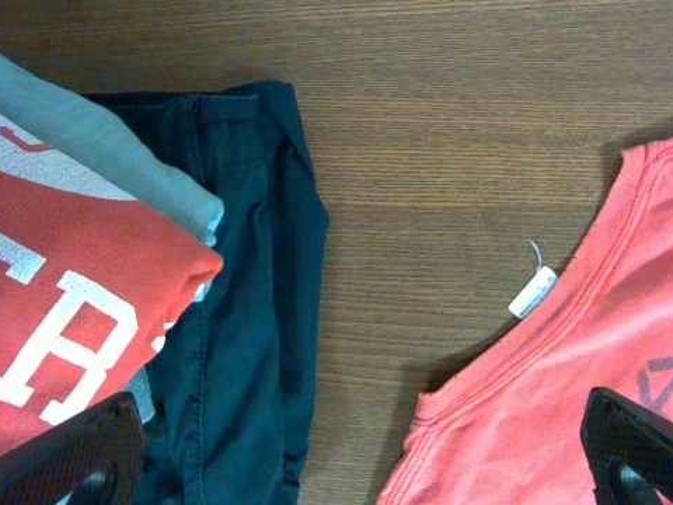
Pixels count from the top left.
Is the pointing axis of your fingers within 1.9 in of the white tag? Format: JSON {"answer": false}
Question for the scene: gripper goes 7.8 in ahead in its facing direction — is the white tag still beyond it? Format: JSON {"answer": false}
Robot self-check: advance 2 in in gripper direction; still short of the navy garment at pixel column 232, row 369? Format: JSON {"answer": true}
